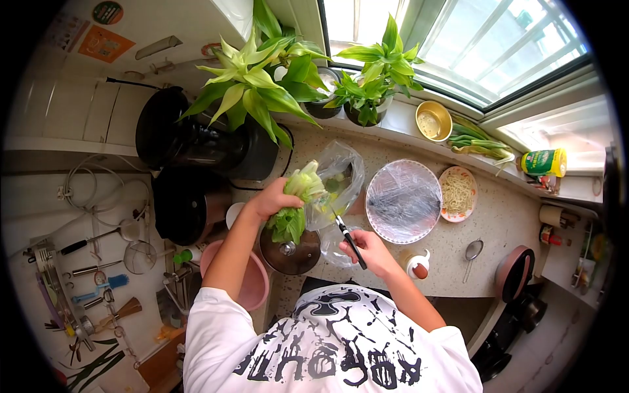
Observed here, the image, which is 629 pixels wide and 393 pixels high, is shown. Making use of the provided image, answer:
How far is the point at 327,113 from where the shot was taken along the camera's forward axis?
0.52 metres

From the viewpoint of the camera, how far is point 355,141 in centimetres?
68.3

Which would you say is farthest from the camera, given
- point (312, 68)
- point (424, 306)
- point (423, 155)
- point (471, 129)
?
point (423, 155)

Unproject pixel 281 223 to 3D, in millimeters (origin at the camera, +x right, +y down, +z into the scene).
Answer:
(-54, 62, 395)

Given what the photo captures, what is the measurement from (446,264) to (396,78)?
28.00 inches

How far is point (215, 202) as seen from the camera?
626 millimetres

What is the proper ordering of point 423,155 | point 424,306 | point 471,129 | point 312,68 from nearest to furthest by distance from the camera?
point 312,68
point 424,306
point 471,129
point 423,155

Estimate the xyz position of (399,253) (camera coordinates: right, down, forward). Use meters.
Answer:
(0.334, 0.226, 0.667)

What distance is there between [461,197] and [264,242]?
71.8 cm

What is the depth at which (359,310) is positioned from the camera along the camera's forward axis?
36.7 centimetres

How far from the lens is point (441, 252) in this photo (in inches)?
24.98

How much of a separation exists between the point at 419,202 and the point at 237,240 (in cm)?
53.4

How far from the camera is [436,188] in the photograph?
0.55 metres

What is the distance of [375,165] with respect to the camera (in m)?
0.68

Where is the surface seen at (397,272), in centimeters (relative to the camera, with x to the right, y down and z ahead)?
(18.1, 16.4, 36.1)

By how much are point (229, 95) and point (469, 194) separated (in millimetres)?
783

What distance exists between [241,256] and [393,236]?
44.8 cm

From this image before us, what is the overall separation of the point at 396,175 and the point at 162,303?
3.915 feet

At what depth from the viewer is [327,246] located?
62.3 centimetres

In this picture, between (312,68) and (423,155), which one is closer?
(312,68)

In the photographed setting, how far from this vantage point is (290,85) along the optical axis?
0.27 metres

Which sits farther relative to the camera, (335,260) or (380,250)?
(335,260)

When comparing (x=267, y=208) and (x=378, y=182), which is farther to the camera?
(x=378, y=182)
